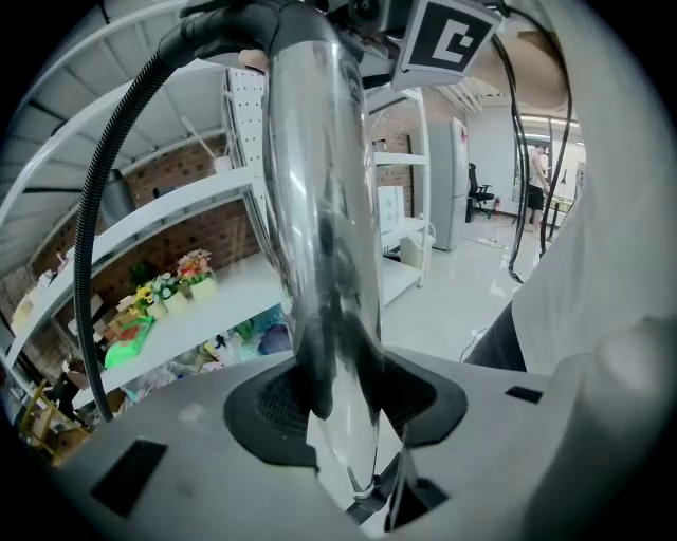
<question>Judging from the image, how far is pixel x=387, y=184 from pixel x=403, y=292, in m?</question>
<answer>about 1.16 meters</answer>
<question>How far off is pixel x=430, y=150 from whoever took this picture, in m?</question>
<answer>about 1.39 meters</answer>
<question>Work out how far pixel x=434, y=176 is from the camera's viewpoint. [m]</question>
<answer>about 1.50 meters</answer>
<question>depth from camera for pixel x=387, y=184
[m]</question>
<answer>about 1.60 meters</answer>
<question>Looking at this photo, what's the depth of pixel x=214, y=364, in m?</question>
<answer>about 0.55 meters</answer>
